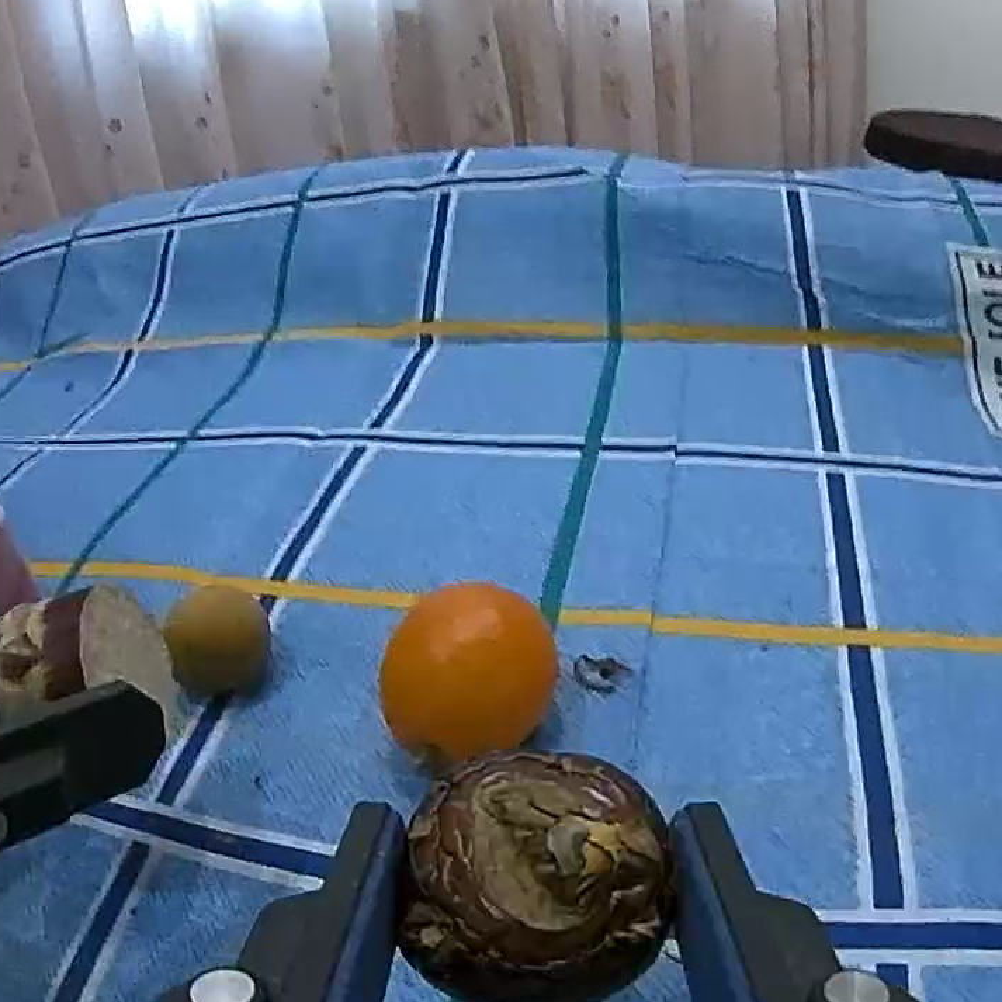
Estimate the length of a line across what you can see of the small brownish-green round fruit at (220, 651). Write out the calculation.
Real size ≈ 2.6 cm
Opposite edges: (209, 585), (227, 693)
Size in the image = √((227 − 209)² + (693 − 585)²) = 109 px
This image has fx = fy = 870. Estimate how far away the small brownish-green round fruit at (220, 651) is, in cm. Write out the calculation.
Depth = focal length × real size ÷ size in the image = 870 × 2.6 ÷ 109 = 20.8 cm
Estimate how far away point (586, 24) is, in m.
1.335
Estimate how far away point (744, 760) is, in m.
0.172
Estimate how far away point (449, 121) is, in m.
1.250
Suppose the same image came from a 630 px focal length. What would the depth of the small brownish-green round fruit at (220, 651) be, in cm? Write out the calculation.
Depth = focal length × real size ÷ size in the image = 630 × 2.6 ÷ 109 = 15.0 cm
